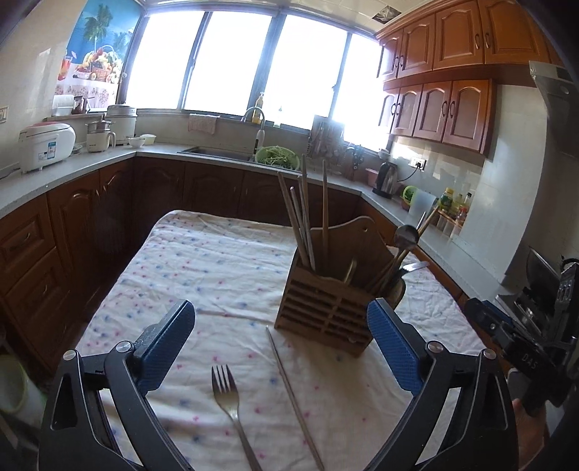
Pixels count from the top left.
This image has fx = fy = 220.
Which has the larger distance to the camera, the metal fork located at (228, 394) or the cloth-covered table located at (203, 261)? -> the cloth-covered table
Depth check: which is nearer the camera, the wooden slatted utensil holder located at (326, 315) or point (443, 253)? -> the wooden slatted utensil holder located at (326, 315)
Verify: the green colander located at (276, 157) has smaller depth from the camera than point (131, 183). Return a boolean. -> false
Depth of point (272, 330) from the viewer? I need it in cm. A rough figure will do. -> 31 cm
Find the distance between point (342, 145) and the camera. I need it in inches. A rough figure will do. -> 60 in
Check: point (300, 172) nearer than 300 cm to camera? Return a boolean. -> true
